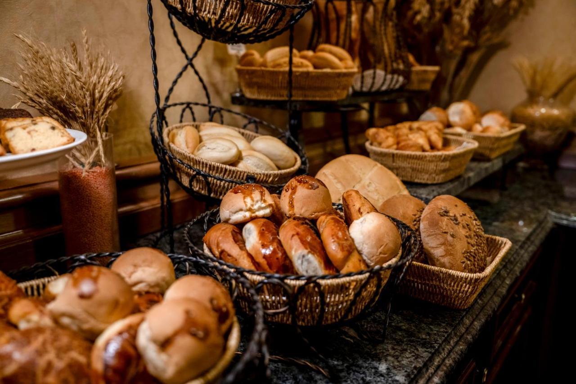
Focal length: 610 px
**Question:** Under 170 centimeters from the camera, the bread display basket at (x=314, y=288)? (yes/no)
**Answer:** Yes

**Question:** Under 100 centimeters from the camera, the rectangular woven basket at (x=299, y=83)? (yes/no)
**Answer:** No

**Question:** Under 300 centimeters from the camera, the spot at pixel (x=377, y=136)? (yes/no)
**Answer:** Yes

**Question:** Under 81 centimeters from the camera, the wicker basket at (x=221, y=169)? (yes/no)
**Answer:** No

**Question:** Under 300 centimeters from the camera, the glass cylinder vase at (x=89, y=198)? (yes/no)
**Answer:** Yes

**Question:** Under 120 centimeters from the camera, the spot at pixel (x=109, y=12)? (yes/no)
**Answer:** No

